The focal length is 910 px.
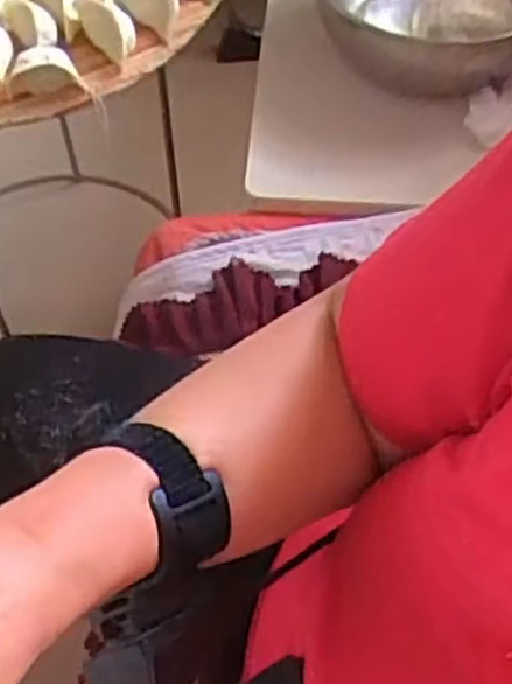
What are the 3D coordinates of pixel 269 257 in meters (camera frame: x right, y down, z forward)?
(0.011, -0.064, 0.724)

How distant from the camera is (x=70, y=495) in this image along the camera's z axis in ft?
0.987

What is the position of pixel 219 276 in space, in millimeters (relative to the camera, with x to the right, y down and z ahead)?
(-28, -49, 717)

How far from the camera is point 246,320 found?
70.5 cm

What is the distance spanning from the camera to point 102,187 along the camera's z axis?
1314 millimetres

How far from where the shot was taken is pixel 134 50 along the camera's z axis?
789 mm

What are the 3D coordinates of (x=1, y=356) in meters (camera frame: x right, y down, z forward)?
(-0.169, 0.011, 0.603)

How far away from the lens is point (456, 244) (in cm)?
33.0

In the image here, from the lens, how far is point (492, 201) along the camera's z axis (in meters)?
0.314

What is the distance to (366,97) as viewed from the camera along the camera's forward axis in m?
0.839

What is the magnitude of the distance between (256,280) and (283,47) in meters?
0.267

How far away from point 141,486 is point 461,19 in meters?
0.620

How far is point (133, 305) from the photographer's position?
0.727 meters

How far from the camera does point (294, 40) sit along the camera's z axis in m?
0.873
